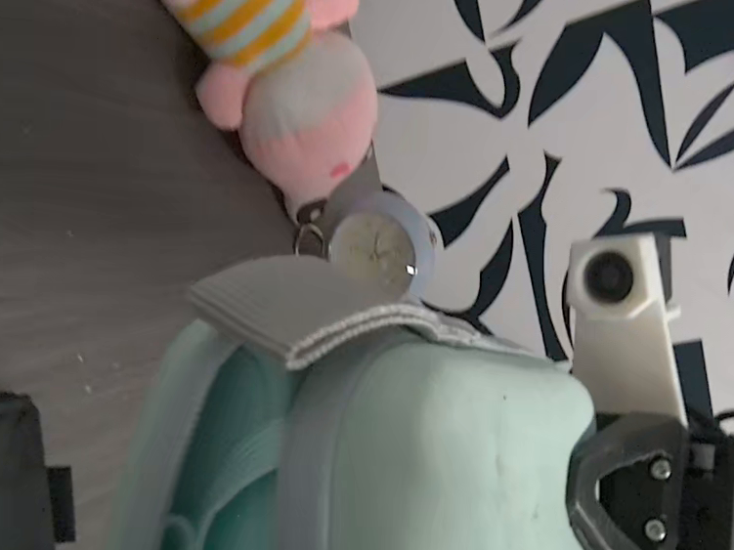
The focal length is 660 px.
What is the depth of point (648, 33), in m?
0.655
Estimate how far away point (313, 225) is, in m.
0.538
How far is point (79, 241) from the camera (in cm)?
32.6
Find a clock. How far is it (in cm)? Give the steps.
Location: (381, 237)
Opposite edges: (327, 211), (433, 265)
Size in pixels = √((433 − 327)² + (265 − 211)²) = 119 px
True size ≈ 9.3 cm
Depth = focal length × true size ÷ size in pixels = 660 × 9.3 ÷ 119 = 51.6 cm
